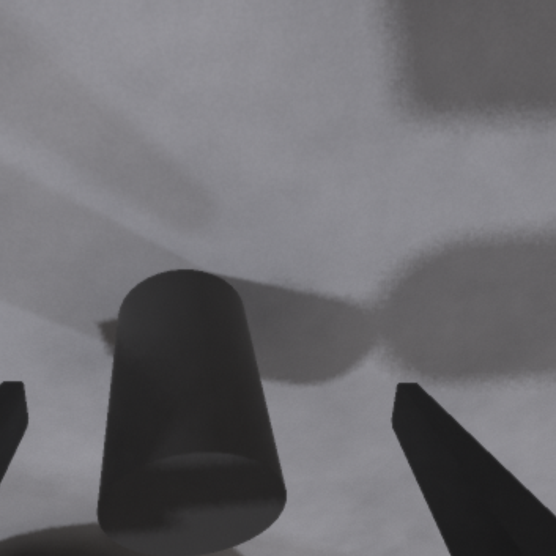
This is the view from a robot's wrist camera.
The cylinder at (186, 422) and pixel (353, 372): which is further from the camera?
Pixel (353, 372)
How far does the camera sit from pixel (43, 79)?
0.097 m
Compare pixel (282, 528) with pixel (14, 100): which one is closer to the camera?
Pixel (14, 100)
